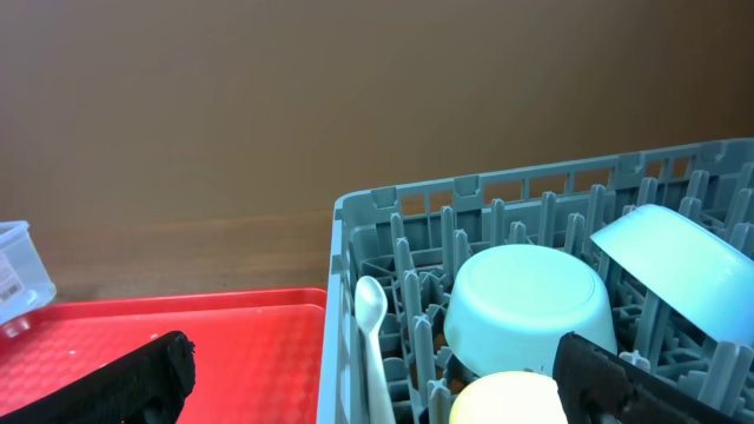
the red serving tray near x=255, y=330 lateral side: left
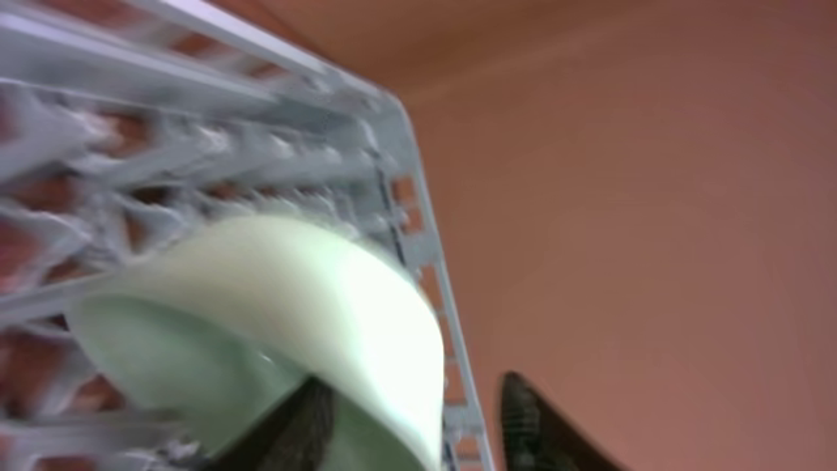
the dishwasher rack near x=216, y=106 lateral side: left
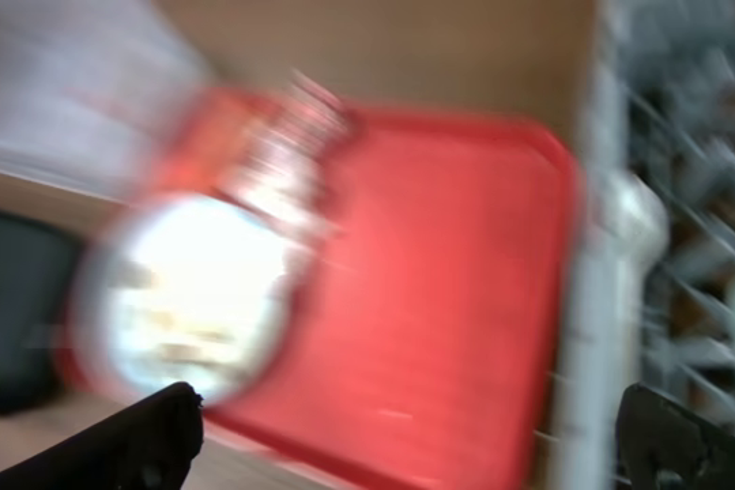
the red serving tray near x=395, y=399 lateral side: left
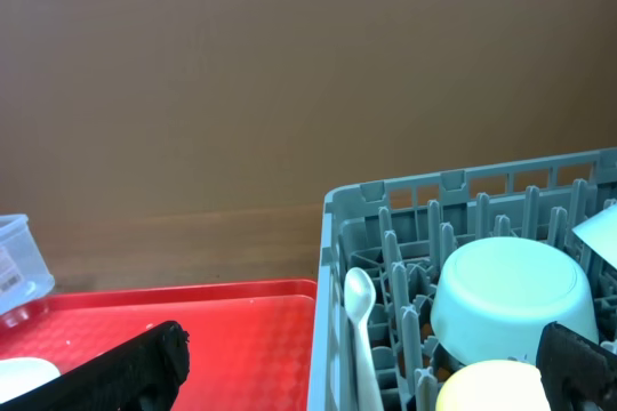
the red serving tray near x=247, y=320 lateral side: left
